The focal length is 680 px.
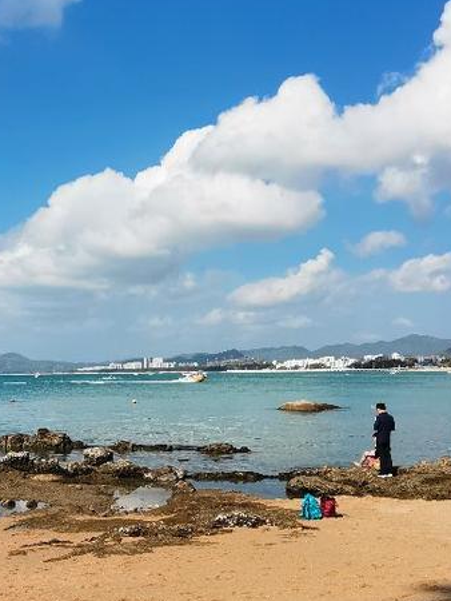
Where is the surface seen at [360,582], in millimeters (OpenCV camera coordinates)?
(1745, 3677, 8791)

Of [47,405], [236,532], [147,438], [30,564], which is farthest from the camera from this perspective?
[47,405]

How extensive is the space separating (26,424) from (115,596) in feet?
137

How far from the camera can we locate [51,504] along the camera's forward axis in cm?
1794

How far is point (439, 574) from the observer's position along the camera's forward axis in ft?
29.6

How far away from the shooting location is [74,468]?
23152mm

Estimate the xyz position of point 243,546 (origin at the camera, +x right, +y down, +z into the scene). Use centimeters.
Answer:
(30, 424, 1156)

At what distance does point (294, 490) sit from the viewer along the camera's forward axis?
18.7 m

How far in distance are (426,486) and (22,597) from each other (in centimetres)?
1300

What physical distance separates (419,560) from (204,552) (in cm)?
340

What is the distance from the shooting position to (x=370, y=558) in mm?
10417

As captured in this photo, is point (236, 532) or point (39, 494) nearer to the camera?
point (236, 532)

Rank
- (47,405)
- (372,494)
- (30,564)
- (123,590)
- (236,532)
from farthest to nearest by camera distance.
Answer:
(47,405) > (372,494) > (236,532) > (30,564) > (123,590)

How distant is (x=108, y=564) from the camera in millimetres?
10439

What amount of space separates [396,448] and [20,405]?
161 ft

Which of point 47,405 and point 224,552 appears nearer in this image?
point 224,552

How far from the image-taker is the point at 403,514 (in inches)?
600

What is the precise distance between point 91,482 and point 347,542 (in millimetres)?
12014

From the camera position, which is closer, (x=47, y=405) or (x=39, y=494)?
(x=39, y=494)

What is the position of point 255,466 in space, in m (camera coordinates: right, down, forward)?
(1.11, 6.34, 25.60)

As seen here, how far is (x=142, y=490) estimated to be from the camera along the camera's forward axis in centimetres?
1993

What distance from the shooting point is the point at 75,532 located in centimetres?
1365

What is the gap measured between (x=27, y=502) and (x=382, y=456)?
10206 mm
